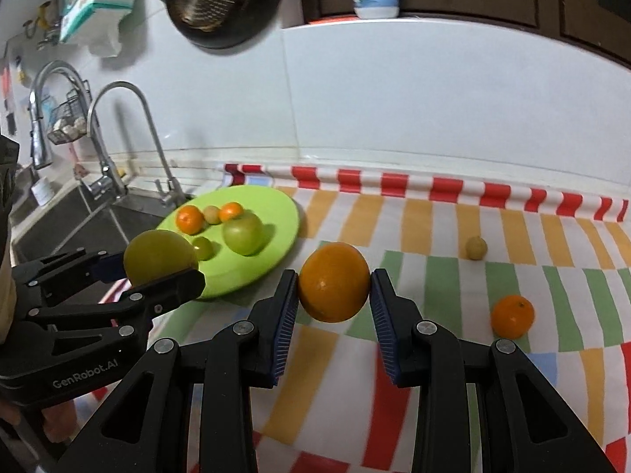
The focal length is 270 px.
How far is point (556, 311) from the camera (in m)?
0.197
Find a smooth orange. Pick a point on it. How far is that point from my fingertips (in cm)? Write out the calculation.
Where the fingertips would meet: pixel (336, 278), depth ≈ 12.9 cm
Smooth orange: pixel (333, 282), depth ≈ 10.9 cm
Ahead = object depth - fingertip depth = 10.9 - 12.9 = -2.0 cm
Right of the fingertips ≈ -0.1 cm
Down from the fingertips ≈ -0.4 cm
Total distance = √(ahead² + right² + down²) = √((-2.0)² + (-0.1)² + (-0.4)²) = 2.0 cm
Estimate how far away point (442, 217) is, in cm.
34.7
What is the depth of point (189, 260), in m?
0.152
